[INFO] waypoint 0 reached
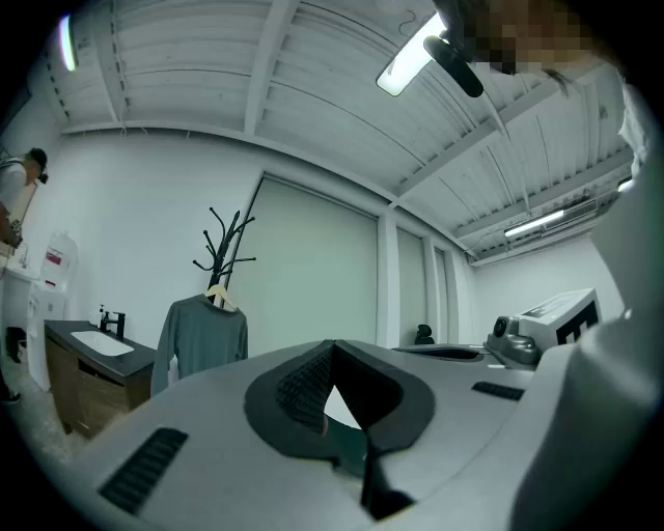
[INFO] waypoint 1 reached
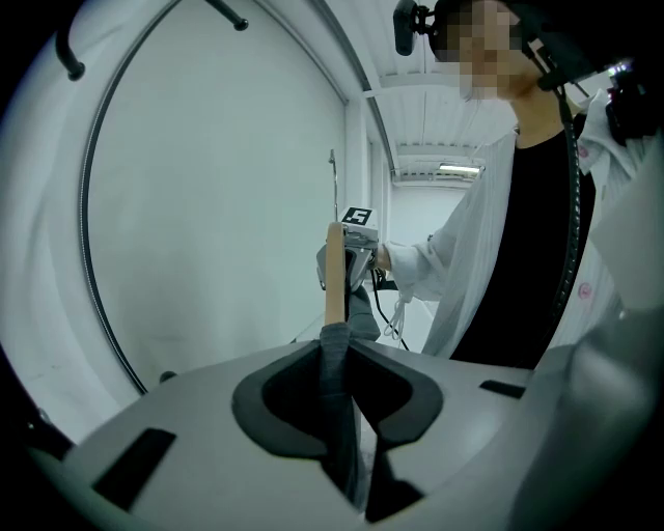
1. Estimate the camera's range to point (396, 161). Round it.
Maybe 10 feet.
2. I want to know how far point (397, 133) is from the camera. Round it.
I'd say 7 feet.
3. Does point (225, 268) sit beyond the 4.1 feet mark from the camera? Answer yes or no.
No.
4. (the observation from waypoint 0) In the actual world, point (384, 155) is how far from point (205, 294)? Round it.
My estimate is 7 feet.
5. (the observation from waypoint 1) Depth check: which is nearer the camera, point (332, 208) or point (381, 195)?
Should be point (332, 208).
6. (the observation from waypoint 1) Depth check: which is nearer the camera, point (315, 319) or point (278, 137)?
Point (278, 137) is nearer the lens.
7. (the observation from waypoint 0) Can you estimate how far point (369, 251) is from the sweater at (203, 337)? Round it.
Roughly 6 feet in a straight line.
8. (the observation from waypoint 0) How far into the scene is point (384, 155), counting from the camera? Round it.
Roughly 5 feet.
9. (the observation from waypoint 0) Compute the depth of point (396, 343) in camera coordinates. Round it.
Its depth is about 5 feet.
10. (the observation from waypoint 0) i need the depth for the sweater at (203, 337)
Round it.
Its depth is about 2 feet.
